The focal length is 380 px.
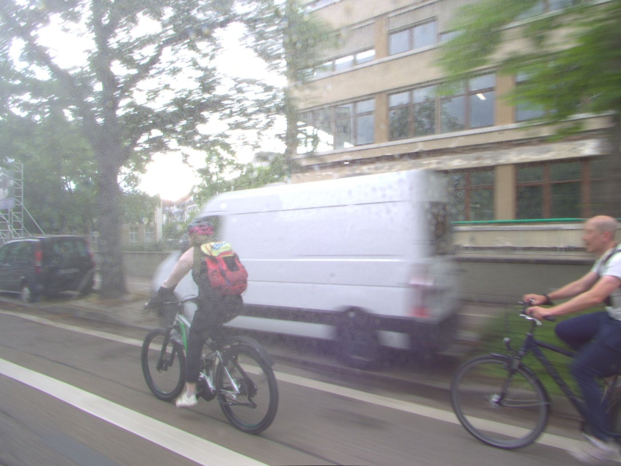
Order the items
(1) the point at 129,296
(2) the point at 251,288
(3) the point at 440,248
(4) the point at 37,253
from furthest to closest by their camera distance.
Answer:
(4) the point at 37,253 > (1) the point at 129,296 > (3) the point at 440,248 > (2) the point at 251,288

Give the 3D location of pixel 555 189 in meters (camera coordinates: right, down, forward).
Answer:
(10.17, -1.73, 15.57)

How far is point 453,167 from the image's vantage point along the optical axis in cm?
1761

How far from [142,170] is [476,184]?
134ft

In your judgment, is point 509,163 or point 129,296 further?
point 509,163

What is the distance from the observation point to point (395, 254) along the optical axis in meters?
4.58

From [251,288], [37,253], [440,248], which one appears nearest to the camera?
[251,288]

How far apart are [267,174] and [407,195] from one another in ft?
139

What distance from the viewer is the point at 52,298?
36.2 feet

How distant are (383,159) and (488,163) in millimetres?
5106

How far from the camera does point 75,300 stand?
9785 millimetres

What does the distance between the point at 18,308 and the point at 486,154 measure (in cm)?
1757

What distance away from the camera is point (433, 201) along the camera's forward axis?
15.9 ft

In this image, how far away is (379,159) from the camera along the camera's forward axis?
19865 mm

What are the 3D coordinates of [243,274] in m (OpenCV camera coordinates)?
(-0.51, 0.31, 2.95)

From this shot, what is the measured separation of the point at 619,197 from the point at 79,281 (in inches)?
490

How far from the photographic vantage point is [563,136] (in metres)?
7.13

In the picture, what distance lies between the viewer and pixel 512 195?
16300mm

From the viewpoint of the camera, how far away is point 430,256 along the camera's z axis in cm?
457

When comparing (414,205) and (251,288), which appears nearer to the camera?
(251,288)

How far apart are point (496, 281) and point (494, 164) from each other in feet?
32.9

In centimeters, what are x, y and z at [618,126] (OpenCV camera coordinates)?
(342, -113, 415)

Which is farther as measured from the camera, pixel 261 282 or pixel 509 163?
pixel 509 163
